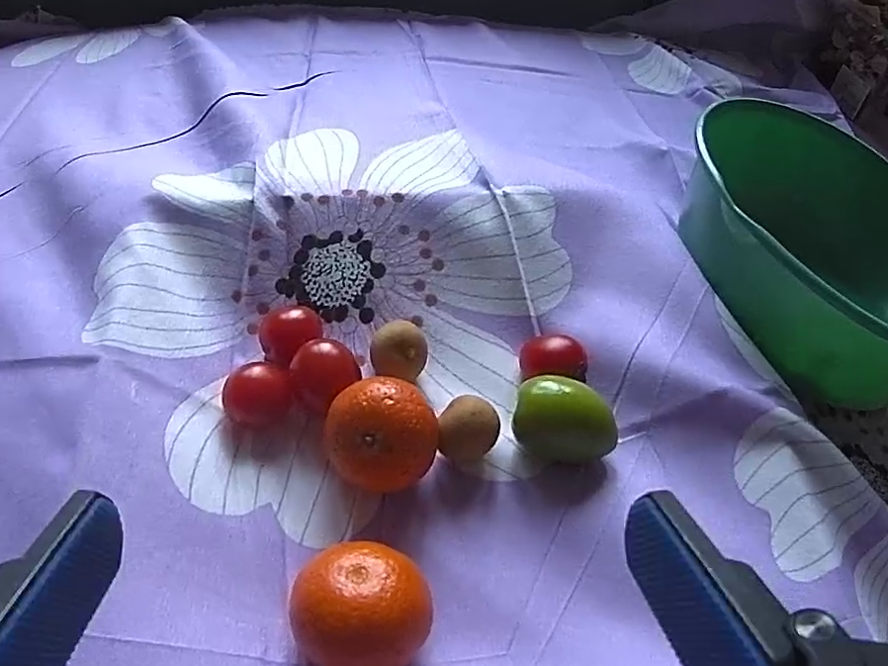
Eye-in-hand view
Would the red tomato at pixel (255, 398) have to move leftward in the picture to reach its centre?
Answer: no
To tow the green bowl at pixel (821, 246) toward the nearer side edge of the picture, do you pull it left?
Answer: no
